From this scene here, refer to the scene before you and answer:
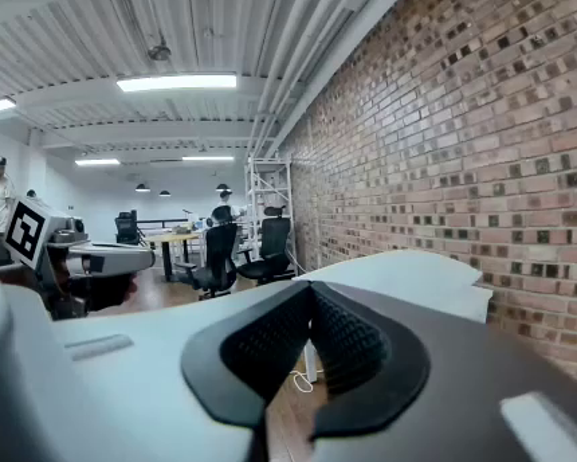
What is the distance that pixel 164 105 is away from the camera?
2720 mm

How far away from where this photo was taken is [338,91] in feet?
4.717

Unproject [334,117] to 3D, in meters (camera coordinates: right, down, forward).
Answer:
(0.401, -0.994, 1.571)

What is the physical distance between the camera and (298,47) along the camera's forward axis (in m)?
1.250

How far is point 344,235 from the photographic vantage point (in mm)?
1719

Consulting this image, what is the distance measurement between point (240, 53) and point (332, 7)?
1314mm

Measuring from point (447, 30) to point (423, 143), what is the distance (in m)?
0.577

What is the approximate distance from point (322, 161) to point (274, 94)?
1174 millimetres

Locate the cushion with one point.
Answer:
[426, 273]

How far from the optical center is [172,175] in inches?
168.85

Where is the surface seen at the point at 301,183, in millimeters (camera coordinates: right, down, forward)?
(163, -623, 2620)

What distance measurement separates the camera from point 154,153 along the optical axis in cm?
406.5

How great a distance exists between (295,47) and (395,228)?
1.848 meters

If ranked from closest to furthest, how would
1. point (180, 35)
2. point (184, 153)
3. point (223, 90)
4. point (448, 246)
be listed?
point (448, 246) → point (180, 35) → point (223, 90) → point (184, 153)

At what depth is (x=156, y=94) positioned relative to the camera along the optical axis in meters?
2.375

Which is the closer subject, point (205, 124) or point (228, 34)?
point (228, 34)

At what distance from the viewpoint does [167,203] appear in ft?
14.367

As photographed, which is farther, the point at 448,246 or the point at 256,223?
the point at 256,223
